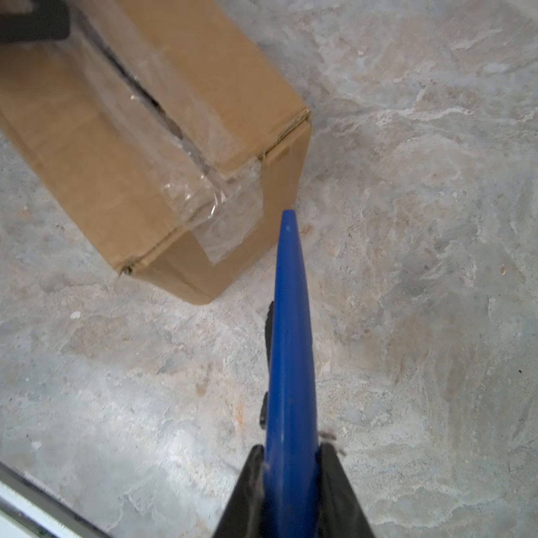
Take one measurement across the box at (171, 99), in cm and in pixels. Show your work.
Physical size ≈ 12.8 cm
Edges: (53, 194), (247, 39)
Apparent size = √((247 - 53)² + (194 - 39)²) = 248 px
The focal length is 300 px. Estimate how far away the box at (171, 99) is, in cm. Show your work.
Depth = focal length × physical size / apparent size = 300 × 12.8 / 248 = 15.5 cm
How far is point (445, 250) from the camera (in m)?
0.331
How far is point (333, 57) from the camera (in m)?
0.356
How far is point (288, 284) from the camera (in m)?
0.106
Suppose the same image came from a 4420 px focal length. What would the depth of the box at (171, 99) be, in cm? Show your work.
Depth = focal length × physical size / apparent size = 4420 × 12.8 / 248 = 228.1 cm
